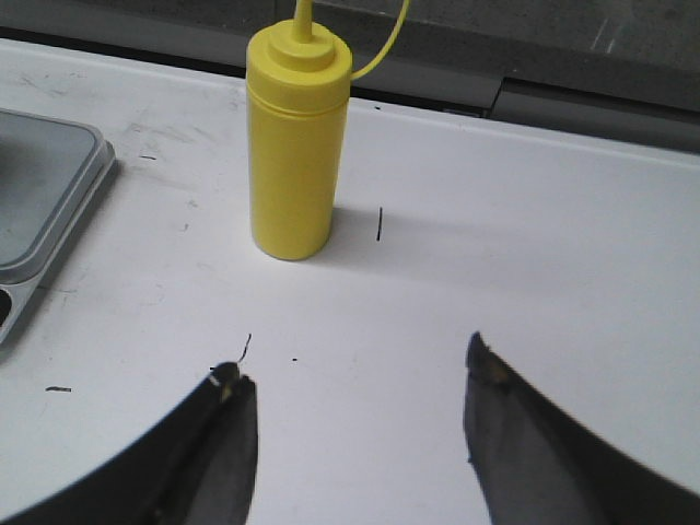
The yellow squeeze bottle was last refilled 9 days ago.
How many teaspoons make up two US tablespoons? Two US tablespoons equal six teaspoons.
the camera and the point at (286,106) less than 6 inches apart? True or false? false
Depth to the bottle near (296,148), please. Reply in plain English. Roughly 12.6 inches from the viewpoint.
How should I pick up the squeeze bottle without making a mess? Grip it gently and keep it upright
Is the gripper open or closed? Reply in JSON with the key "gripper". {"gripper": "open"}
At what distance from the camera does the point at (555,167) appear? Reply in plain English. Close to 20.9 inches.
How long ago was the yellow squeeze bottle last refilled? 9 days ago
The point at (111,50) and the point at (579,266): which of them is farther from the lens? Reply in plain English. I'd go with the point at (111,50).
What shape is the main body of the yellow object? Roughly cylindrical
